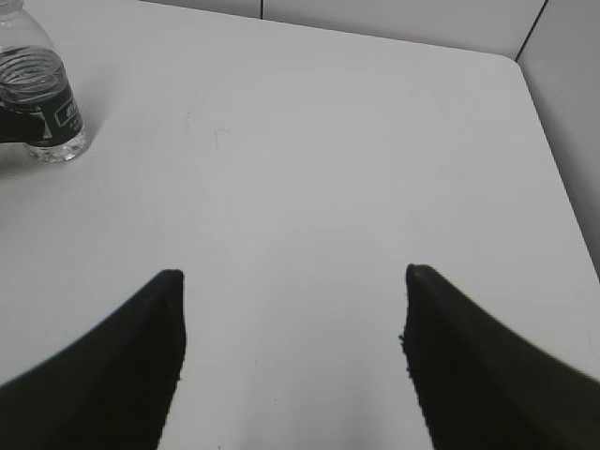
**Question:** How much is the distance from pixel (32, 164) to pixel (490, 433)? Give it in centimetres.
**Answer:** Going straight from pixel (32, 164) to pixel (490, 433) covers 50.0 centimetres.

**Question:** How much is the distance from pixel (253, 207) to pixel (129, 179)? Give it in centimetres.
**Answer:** Going straight from pixel (253, 207) to pixel (129, 179) covers 12.9 centimetres.

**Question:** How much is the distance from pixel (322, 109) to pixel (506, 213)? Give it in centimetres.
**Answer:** Going straight from pixel (322, 109) to pixel (506, 213) covers 24.4 centimetres.

